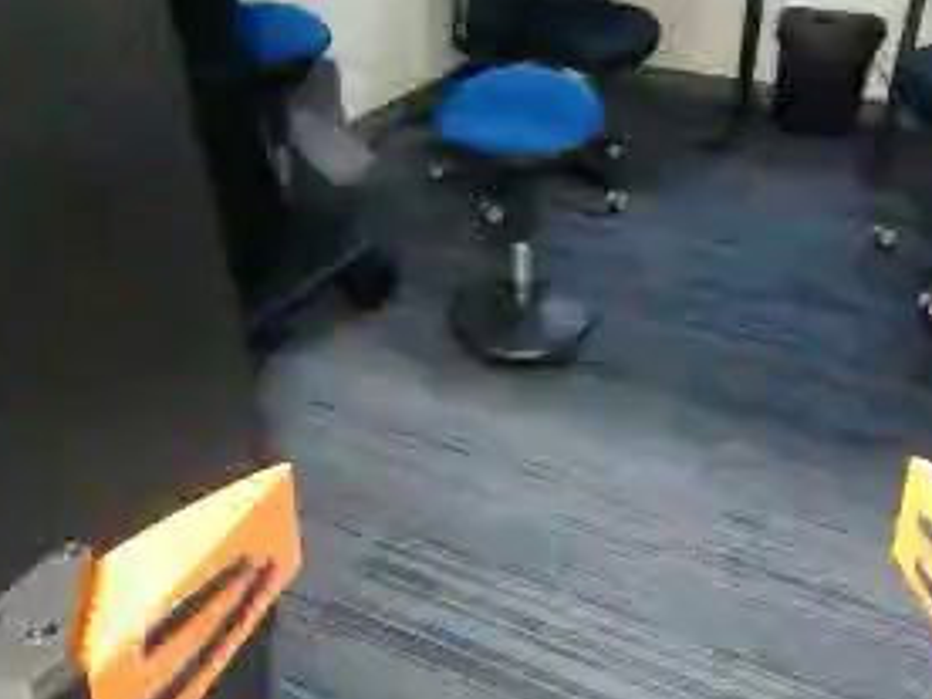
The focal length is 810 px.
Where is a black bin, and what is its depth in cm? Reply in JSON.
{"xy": [825, 48], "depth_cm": 281.5}
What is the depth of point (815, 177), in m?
2.622
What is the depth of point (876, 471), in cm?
149.4
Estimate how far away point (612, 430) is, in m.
1.565
